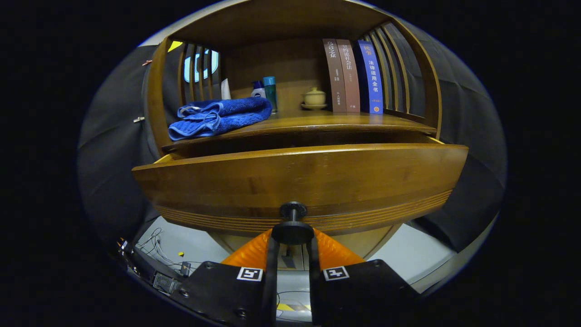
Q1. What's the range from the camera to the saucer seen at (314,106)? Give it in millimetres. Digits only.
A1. 400

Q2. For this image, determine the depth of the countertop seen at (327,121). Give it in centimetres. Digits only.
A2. 21.5

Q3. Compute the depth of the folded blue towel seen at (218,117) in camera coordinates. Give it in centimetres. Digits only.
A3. 18.0

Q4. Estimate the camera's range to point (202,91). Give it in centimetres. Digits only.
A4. 31.5

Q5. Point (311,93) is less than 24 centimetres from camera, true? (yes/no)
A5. No

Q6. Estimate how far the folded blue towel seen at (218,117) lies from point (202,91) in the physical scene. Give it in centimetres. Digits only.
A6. 27.6

